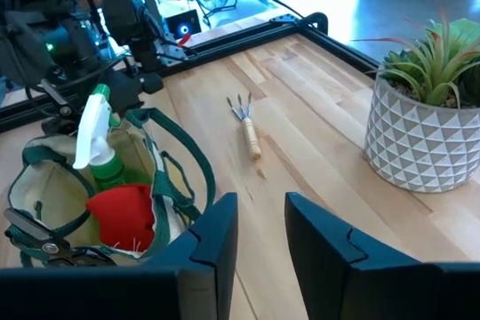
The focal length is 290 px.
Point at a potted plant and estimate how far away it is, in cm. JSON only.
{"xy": [449, 88], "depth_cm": 26.0}
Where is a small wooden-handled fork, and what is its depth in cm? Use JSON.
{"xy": [244, 114], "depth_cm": 50.3}
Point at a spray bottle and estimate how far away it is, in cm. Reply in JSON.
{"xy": [95, 155], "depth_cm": 26.5}
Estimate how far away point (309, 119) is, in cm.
47.2
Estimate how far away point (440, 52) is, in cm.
25.5
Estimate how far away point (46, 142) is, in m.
0.284
